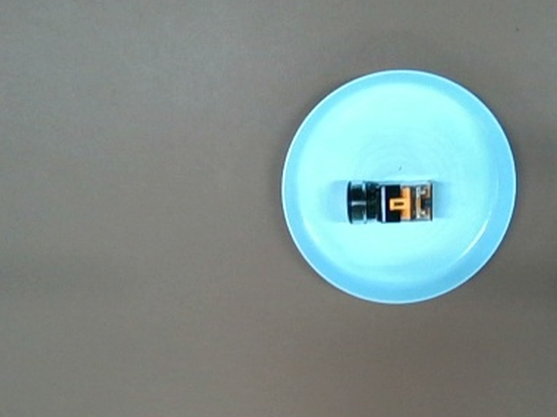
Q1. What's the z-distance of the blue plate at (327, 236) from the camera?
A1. Looks like 481mm.

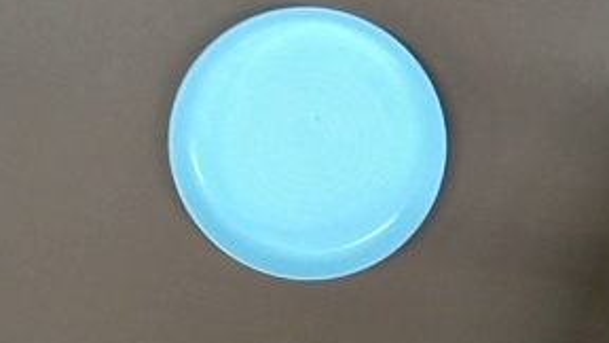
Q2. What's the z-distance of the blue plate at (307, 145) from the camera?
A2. Looks like 564mm.

